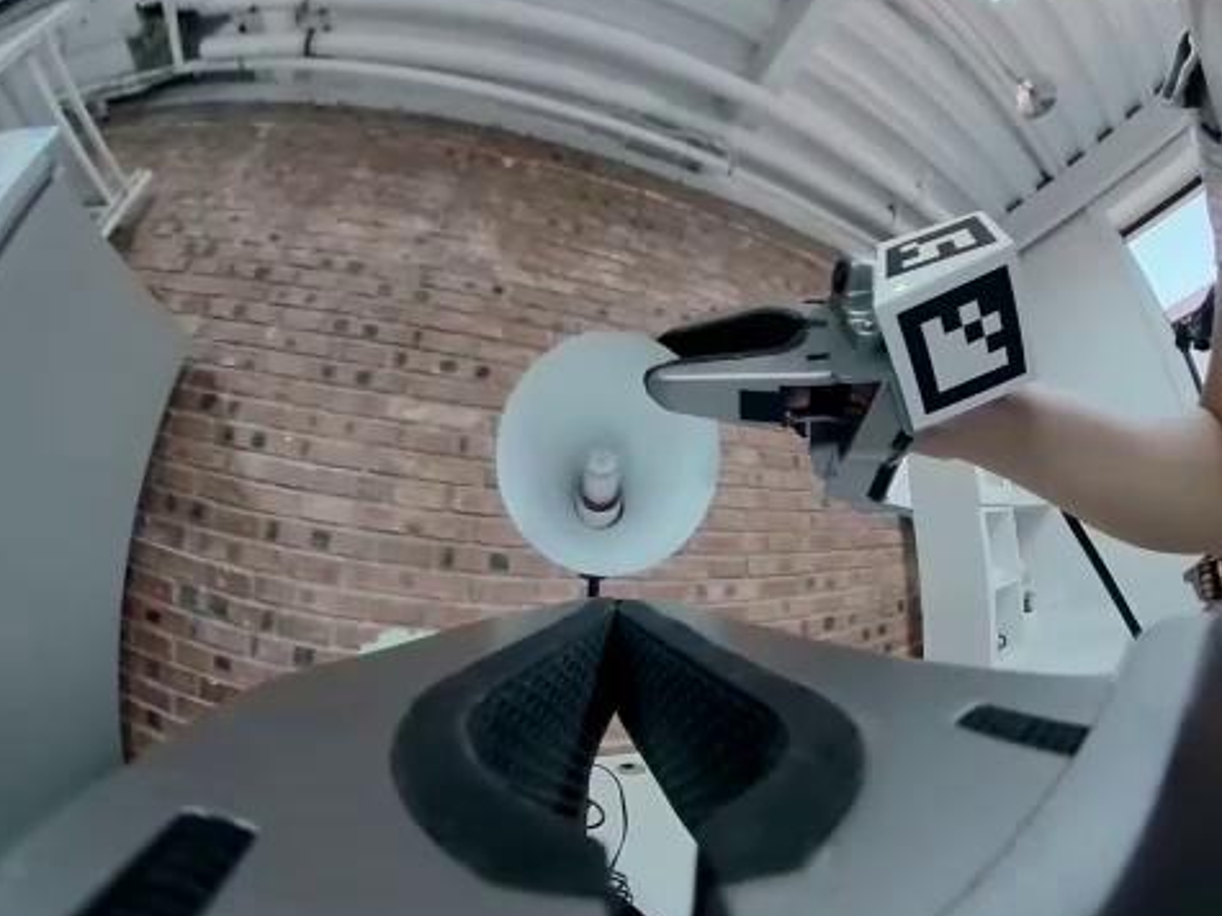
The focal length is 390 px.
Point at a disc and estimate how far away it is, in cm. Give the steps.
Pixel: (580, 402)
Edge pixels: (545, 356), (665, 557)
Span in pixels = √((665 - 545)² + (557 - 356)²) = 234 px
Physical span ≈ 14.9 cm
Depth = focal length · physical span / span in pixels = 390 · 14.9 / 234 = 24.8 cm
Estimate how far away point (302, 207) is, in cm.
84.1
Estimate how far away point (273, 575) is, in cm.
58.0
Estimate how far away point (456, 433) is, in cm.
80.1
